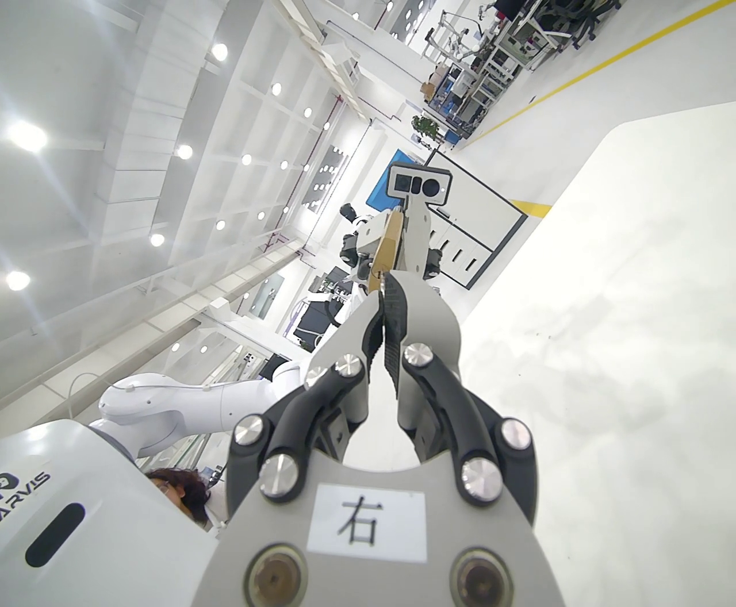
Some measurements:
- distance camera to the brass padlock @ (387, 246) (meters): 0.162
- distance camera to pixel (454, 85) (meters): 4.925
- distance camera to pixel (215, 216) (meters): 4.661
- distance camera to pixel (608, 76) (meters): 1.976
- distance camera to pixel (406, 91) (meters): 5.043
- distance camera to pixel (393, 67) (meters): 4.885
